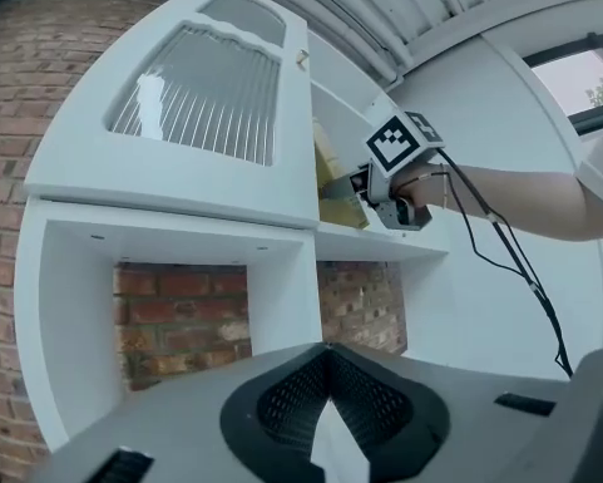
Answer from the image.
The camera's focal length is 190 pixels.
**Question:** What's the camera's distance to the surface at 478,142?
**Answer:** Measured from the camera, the surface at 478,142 is 73.8 centimetres away.

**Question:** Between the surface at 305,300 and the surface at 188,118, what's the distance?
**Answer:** The distance of the surface at 305,300 from the surface at 188,118 is about 24.2 centimetres.

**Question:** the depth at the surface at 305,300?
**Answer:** The surface at 305,300 appears at a camera distance of 21.9 centimetres.

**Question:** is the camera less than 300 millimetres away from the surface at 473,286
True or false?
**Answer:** False

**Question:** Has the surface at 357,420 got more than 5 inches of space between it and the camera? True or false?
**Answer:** False

